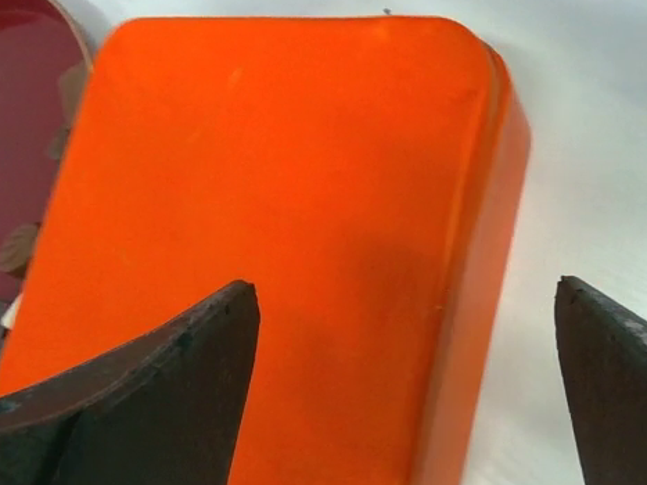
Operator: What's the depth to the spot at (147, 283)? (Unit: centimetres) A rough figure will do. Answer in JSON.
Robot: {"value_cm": 24}
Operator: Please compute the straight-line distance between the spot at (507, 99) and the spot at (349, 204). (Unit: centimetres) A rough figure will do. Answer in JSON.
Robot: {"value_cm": 6}
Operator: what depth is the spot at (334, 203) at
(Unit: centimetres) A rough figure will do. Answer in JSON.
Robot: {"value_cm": 20}
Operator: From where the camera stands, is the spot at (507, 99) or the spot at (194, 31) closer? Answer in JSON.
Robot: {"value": "spot at (507, 99)"}
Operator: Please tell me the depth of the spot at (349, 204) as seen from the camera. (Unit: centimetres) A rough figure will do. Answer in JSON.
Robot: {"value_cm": 20}
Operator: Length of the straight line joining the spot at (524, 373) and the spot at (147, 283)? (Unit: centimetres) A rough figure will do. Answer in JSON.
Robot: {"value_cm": 15}
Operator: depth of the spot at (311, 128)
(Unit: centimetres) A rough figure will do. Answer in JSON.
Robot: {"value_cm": 21}
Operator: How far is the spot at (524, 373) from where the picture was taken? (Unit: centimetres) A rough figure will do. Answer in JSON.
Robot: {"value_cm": 23}
